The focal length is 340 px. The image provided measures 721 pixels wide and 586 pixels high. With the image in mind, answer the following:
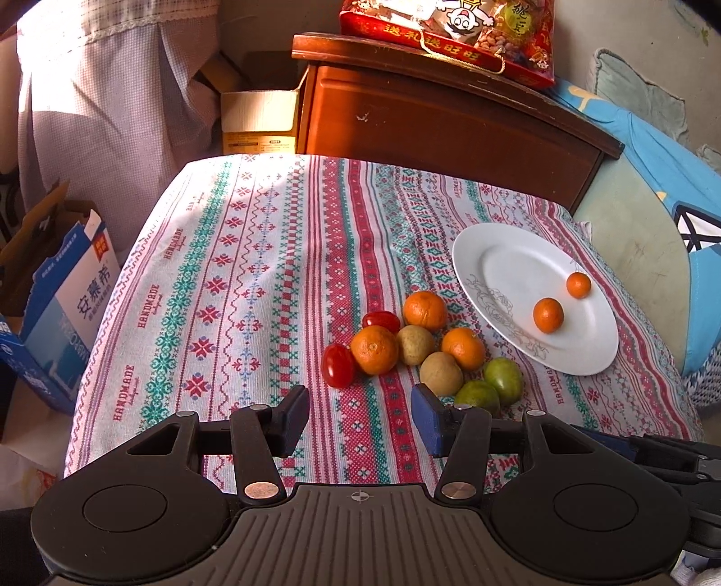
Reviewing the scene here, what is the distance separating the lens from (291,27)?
1.746 feet

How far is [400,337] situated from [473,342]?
51mm

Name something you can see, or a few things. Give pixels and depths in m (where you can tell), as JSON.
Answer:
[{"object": "wooden cabinet", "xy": [432, 117], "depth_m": 0.359}, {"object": "red snack bag", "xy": [450, 32], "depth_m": 0.404}, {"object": "curtain", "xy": [99, 90]}, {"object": "white plate", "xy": [504, 252], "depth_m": 0.337}]

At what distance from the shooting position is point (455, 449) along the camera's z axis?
0.250 feet

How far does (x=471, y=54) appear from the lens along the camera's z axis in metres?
0.435

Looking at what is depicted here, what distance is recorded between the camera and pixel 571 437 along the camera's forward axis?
7.3 cm

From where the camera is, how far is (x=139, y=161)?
384mm

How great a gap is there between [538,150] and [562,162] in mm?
50

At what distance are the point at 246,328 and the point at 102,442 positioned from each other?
0.400 ft

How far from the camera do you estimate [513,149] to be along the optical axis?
1.274 feet

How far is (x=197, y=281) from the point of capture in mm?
234

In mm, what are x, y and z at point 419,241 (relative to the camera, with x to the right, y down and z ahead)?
(55, -67, 315)

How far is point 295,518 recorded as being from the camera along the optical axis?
5.2cm

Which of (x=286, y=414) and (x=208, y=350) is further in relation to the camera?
(x=208, y=350)

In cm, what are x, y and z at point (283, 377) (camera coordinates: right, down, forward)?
(-4.8, 4.1, 20.1)

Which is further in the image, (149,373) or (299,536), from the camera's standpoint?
(149,373)

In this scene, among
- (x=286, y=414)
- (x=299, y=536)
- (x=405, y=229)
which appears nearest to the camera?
(x=299, y=536)

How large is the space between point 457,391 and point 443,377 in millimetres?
15
